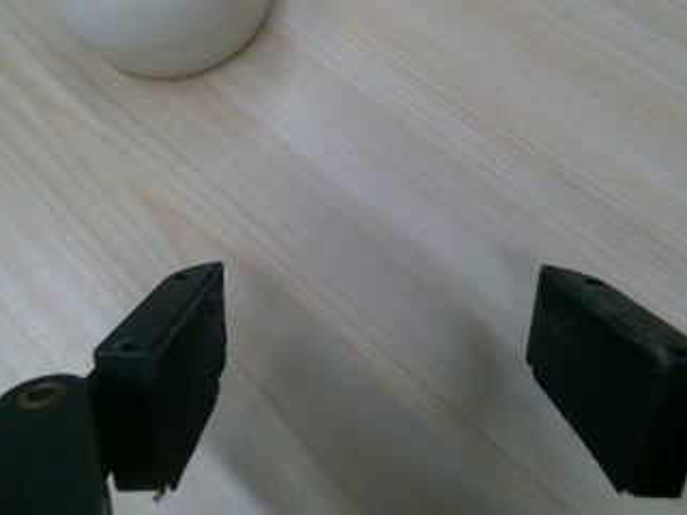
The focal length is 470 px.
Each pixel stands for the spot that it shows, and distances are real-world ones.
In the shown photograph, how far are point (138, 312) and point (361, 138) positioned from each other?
3.25 inches

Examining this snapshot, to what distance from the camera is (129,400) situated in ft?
0.211

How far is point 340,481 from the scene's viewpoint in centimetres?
10.9

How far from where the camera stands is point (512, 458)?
11.0 cm

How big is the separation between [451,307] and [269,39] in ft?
0.322

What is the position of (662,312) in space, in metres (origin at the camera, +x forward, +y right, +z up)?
(0.120, 0.081, -0.014)

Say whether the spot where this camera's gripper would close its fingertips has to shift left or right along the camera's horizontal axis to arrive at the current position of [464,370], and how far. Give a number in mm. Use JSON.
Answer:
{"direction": "right", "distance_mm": 24}

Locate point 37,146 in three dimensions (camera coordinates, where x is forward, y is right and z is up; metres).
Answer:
(0.134, -0.090, 0.033)

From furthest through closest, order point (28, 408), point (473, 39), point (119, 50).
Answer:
point (473, 39) → point (119, 50) → point (28, 408)

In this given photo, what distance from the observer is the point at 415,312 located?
120 millimetres

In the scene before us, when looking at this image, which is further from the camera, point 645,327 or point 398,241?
point 398,241

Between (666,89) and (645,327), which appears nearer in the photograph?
(645,327)

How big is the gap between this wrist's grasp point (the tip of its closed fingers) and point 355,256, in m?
0.015

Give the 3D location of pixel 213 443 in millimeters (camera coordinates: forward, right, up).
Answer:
(112, -32, -45)

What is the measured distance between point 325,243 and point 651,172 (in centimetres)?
9.2

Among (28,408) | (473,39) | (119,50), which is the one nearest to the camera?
(28,408)

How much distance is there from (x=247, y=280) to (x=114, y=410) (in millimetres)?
60

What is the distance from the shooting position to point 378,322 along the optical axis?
11.9 cm

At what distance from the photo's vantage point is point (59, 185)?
13.1 cm

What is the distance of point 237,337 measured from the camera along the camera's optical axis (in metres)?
0.118

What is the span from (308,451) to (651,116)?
0.434 ft

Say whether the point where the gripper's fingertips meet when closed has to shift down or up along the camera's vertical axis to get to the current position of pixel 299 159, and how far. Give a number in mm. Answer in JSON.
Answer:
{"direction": "up", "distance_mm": 36}

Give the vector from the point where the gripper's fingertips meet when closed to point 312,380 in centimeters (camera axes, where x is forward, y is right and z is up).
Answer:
(0.3, -1.4, -2.2)

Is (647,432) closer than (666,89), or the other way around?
(647,432)

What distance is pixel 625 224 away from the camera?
0.126 meters

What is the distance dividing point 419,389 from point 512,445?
2.5 cm

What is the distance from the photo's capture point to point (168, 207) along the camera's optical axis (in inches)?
5.05
